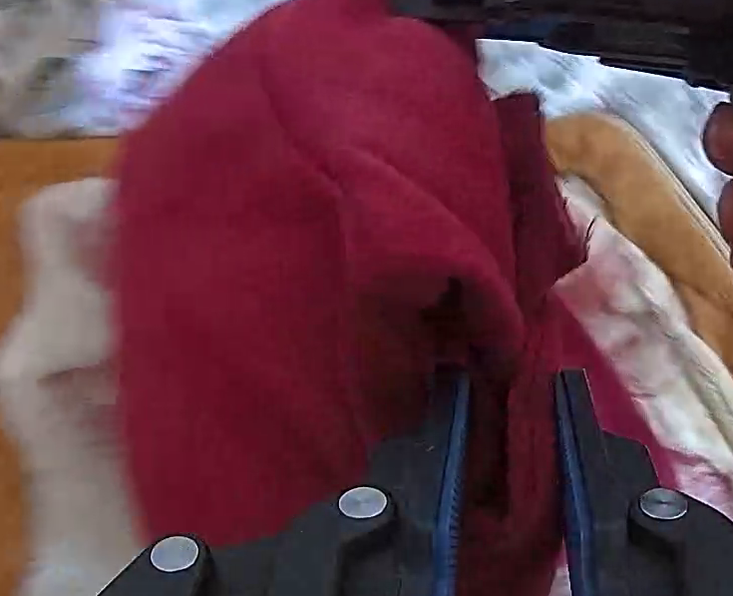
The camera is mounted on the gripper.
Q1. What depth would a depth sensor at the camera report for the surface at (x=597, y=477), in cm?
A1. It's 8.6cm away.

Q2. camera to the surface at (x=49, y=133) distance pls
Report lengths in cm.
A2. Approximately 34.2cm.

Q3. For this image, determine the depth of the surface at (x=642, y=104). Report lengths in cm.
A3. That's 46.8cm.

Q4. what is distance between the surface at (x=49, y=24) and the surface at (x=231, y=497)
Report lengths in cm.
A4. I'd say 30.4cm.

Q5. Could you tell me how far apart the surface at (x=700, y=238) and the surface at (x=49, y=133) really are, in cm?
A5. Roughly 44.6cm.

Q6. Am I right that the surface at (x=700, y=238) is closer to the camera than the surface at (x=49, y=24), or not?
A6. No.

